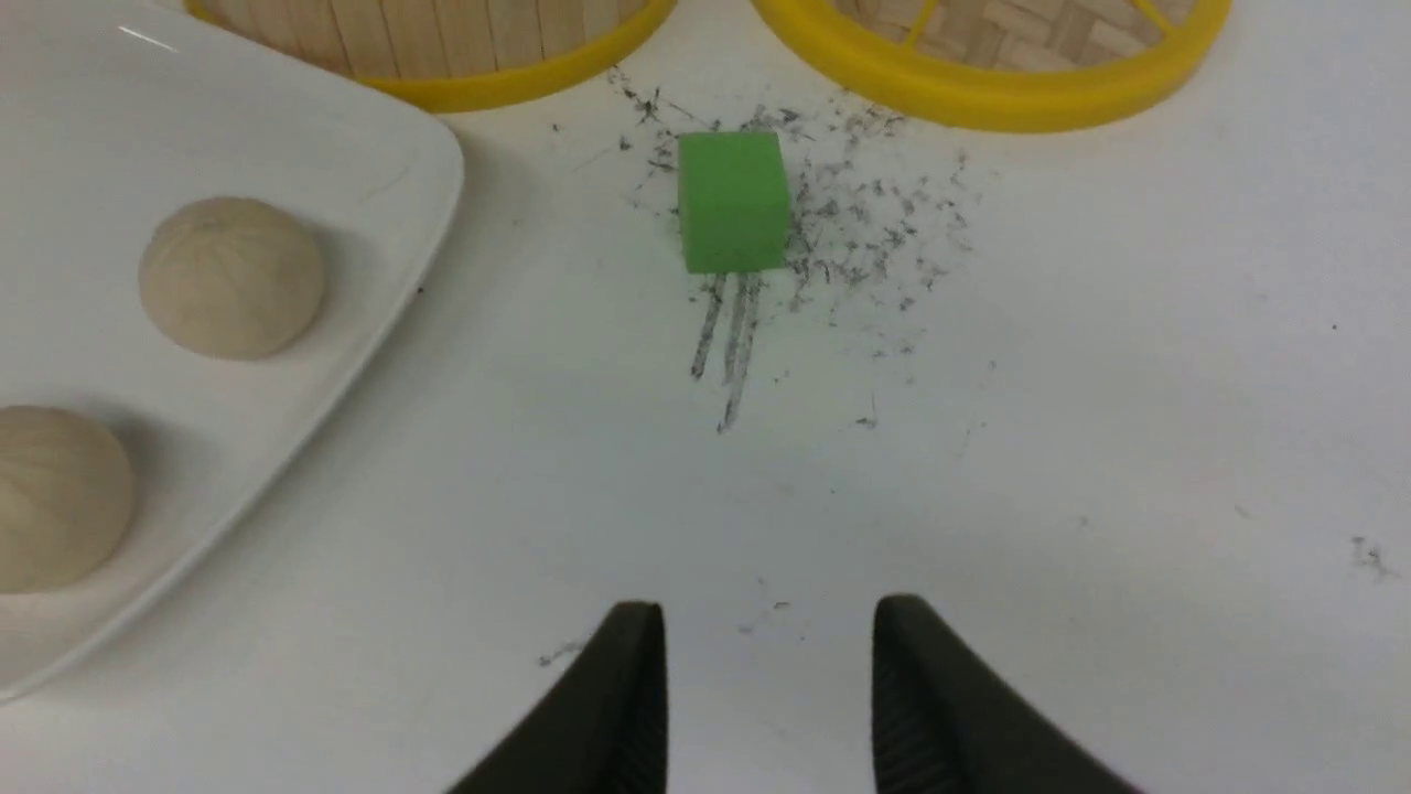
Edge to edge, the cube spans 37 mm.
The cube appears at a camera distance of 333 mm.
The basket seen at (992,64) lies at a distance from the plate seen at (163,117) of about 316 mm.
